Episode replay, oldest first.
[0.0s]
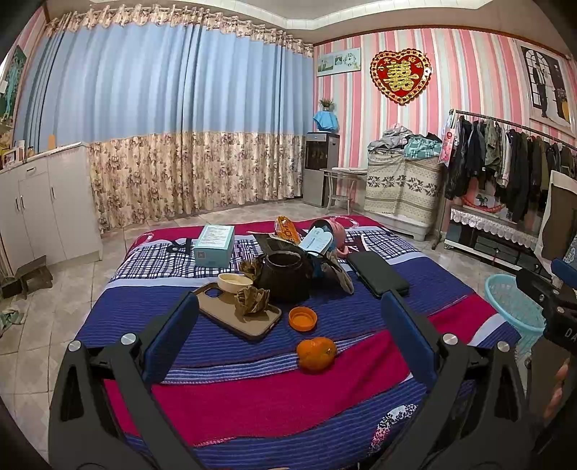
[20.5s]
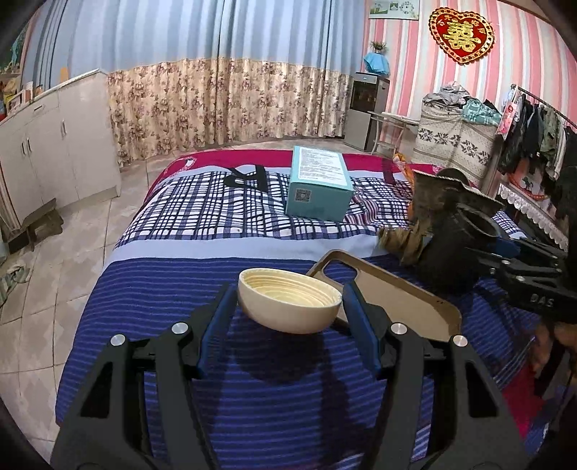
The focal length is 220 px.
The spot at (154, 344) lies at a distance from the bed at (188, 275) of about 11.3 cm.
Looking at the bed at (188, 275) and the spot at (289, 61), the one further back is the spot at (289, 61).
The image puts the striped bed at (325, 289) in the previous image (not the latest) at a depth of 38.3 cm.
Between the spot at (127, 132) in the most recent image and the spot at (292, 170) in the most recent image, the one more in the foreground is the spot at (292, 170) in the most recent image.
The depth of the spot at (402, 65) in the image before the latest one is 189.4 cm.
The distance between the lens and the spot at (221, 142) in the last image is 211.3 cm.
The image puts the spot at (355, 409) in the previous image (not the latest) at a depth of 16.6 cm.
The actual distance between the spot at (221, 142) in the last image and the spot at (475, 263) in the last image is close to 234.8 cm.
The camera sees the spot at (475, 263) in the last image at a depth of 14.3 cm.
